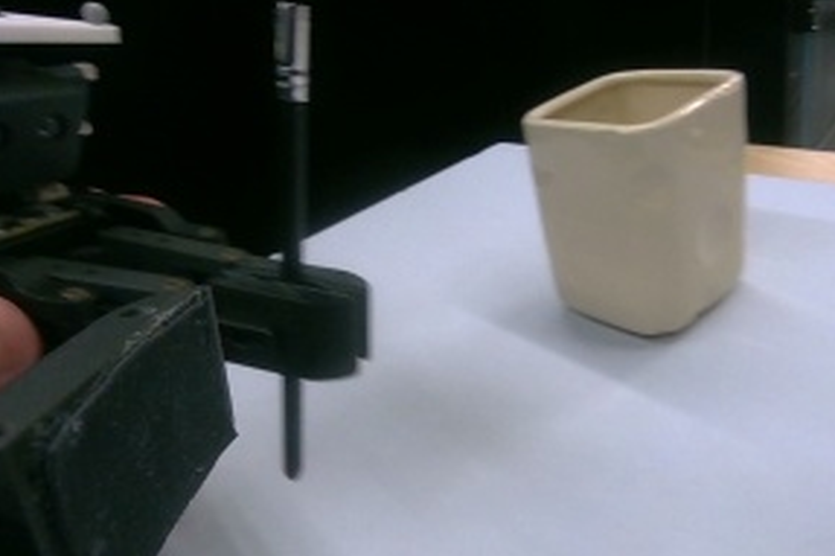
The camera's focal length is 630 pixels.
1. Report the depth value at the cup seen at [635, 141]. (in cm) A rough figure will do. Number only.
25
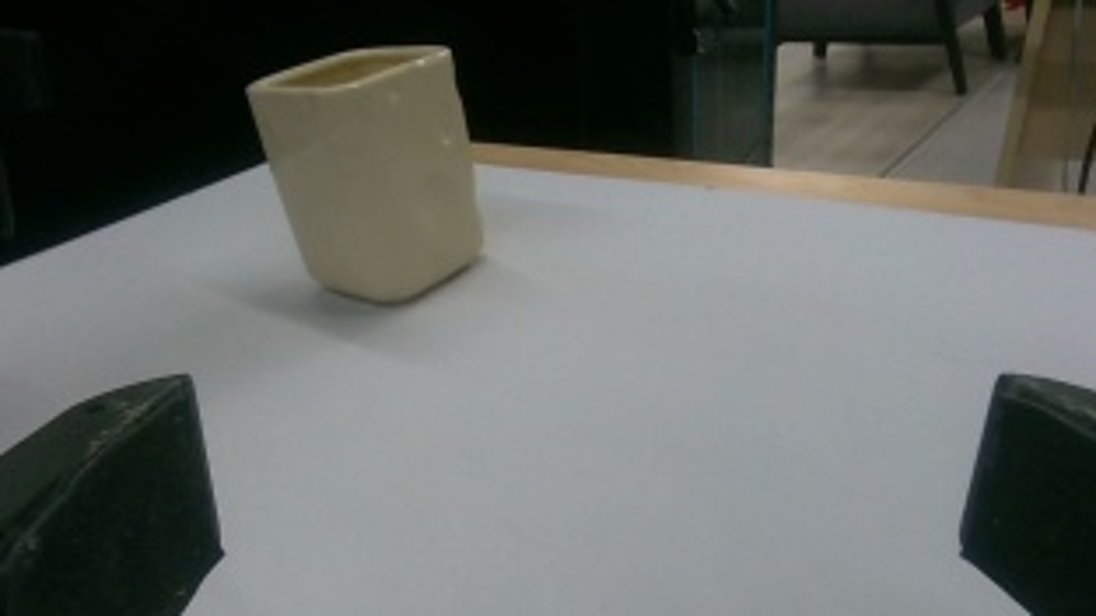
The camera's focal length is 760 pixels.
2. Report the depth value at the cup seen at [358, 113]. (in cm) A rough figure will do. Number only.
33
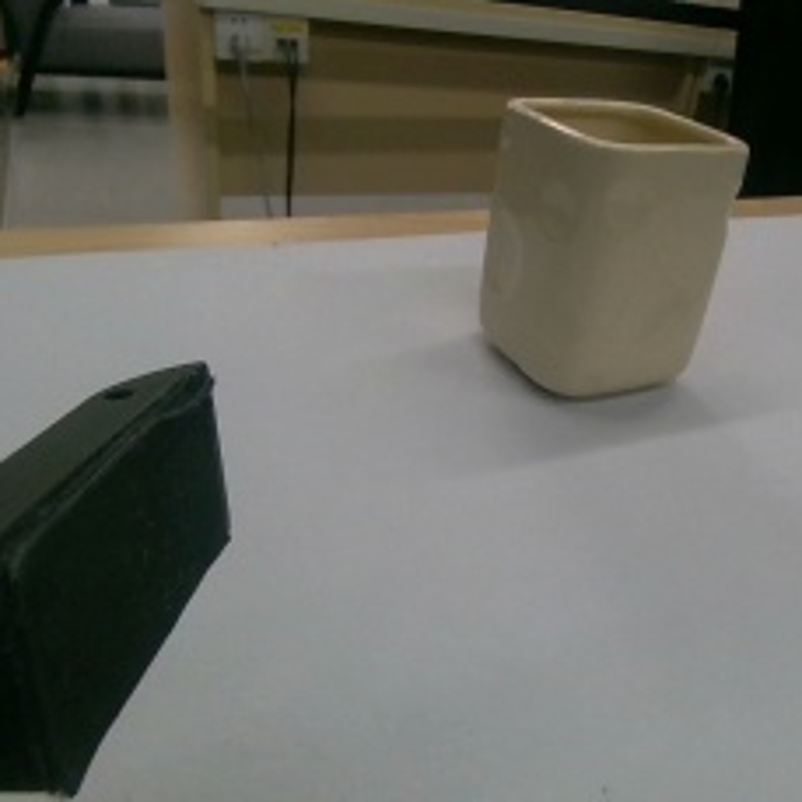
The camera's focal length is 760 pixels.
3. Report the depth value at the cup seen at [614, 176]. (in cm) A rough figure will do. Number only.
27
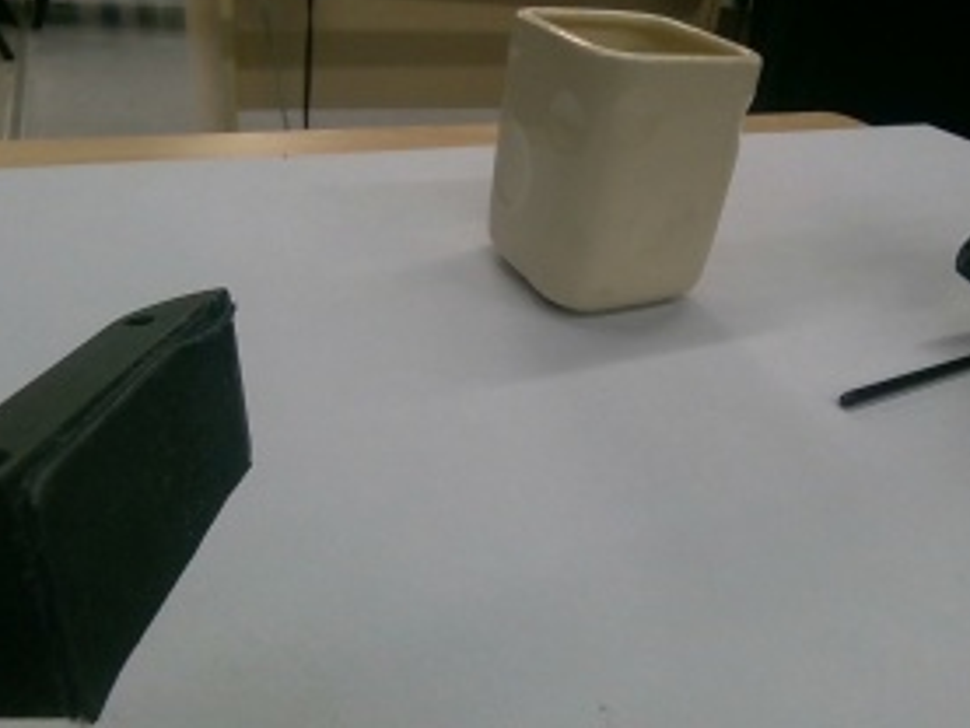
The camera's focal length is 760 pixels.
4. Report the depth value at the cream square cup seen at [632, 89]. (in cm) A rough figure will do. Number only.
26
